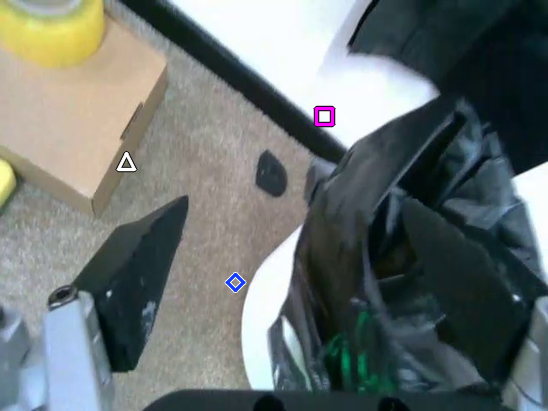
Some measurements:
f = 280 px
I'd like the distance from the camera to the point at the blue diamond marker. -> approx. 41.3 cm
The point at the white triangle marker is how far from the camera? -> approx. 37.2 cm
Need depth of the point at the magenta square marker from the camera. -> approx. 48.9 cm
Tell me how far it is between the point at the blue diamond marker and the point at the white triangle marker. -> approx. 19.6 cm
